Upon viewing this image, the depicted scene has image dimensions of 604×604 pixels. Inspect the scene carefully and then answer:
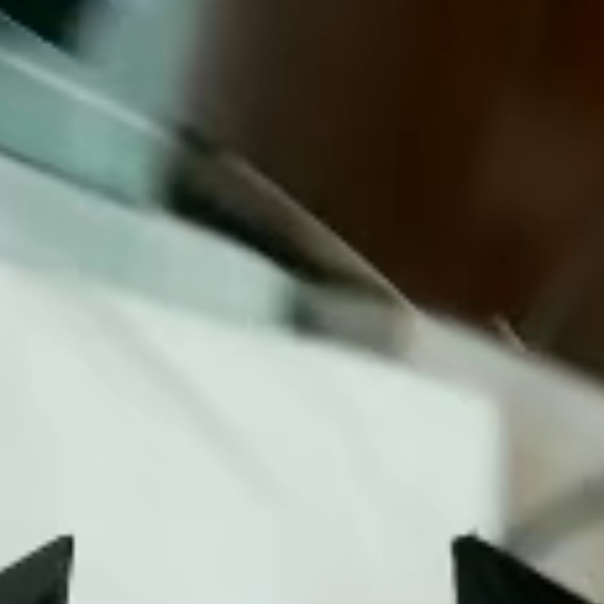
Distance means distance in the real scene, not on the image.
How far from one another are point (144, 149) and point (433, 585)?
211 millimetres

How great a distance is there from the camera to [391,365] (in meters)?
0.445

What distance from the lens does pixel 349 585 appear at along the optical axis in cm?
45.4

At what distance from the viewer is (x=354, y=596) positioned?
456 millimetres

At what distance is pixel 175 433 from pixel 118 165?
0.305 feet

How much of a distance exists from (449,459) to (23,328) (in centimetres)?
18.0

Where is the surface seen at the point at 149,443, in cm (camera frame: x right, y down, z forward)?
(-5.1, 4.8, 40.1)

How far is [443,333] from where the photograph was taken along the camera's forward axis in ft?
1.494

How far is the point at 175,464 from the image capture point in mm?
407

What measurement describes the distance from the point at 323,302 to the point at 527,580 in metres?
0.256

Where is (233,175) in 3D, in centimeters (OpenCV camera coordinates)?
(-2.3, -4.2, 40.0)

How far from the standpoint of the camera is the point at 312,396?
1.410 ft

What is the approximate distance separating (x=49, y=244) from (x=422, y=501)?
182 mm

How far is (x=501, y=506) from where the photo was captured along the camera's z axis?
487 mm

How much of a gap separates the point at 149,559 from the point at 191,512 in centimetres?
2.2

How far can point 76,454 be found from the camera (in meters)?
0.389

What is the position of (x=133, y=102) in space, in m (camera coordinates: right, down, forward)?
(-0.053, -0.063, 0.377)

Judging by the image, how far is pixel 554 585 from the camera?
0.173m
